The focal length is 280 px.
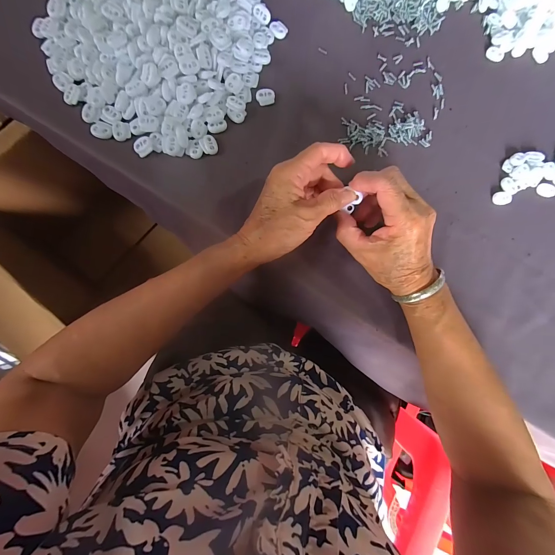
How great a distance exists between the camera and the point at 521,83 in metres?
0.378

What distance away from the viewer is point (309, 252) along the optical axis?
1.032 feet

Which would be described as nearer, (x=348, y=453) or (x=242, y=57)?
(x=348, y=453)

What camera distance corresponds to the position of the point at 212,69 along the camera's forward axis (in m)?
0.323

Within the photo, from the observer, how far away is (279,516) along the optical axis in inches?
7.53

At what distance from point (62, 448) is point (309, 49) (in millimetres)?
476

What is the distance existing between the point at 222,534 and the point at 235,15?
0.488m

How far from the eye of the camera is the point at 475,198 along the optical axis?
13.65 inches

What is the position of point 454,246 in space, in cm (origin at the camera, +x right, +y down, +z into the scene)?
(21.2, -3.7, 33.6)

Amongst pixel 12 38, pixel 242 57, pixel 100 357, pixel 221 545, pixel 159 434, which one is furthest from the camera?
pixel 12 38

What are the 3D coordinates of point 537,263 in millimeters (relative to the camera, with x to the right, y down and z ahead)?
(317, -17, 341)

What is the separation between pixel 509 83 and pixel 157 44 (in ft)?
1.467

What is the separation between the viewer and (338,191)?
26.8cm

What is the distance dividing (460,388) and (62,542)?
0.321m

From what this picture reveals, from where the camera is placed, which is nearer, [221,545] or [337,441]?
[221,545]

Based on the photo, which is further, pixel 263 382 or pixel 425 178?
pixel 425 178

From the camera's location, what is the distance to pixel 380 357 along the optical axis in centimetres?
37.1

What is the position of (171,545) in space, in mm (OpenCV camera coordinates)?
(-57, 145, 152)

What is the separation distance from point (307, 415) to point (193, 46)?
1.364ft

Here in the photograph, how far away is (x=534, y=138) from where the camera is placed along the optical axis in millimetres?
371

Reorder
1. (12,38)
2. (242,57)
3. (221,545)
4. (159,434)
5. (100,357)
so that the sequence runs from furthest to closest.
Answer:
(12,38)
(242,57)
(159,434)
(100,357)
(221,545)

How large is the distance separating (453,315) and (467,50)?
358mm

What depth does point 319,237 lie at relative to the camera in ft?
1.018
